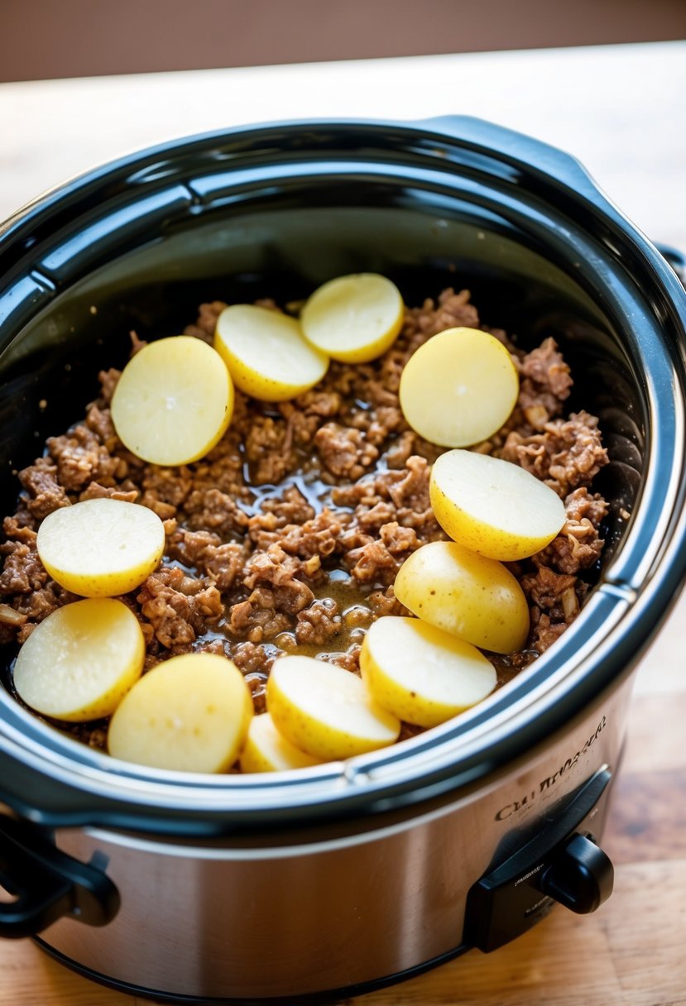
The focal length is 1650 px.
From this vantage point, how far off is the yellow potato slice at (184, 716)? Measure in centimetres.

~62.9 cm

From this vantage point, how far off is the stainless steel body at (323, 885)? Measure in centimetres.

~61.3 cm

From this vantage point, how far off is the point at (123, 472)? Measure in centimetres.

~78.1 cm

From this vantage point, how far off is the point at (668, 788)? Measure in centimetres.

~79.5 cm

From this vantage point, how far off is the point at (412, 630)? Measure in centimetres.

~67.8 cm

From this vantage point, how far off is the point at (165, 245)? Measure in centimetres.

~79.3 cm

